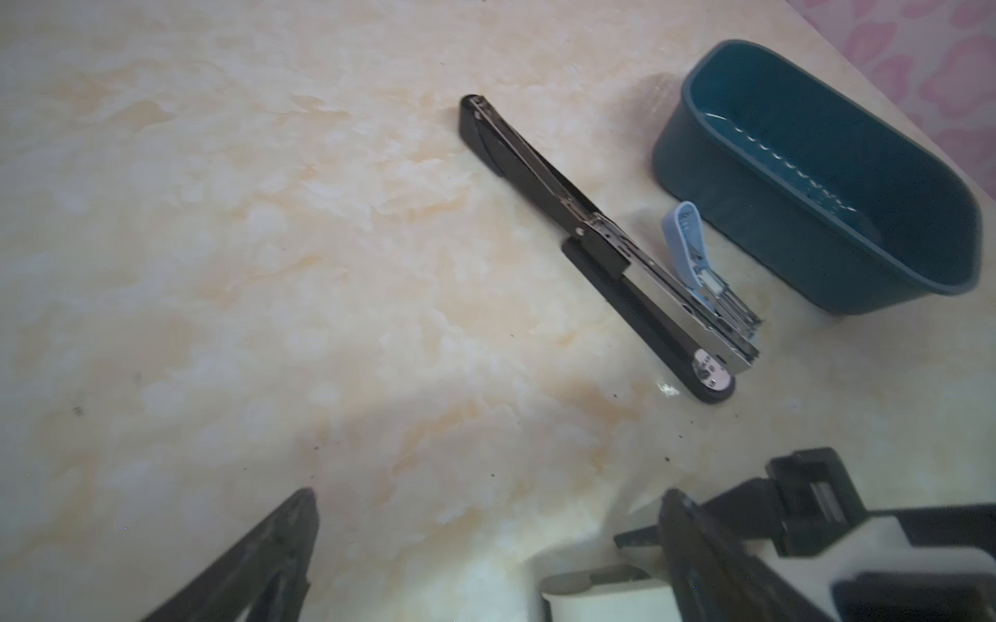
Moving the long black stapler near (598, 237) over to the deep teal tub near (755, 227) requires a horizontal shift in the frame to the right.
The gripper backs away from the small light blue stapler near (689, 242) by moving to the left.
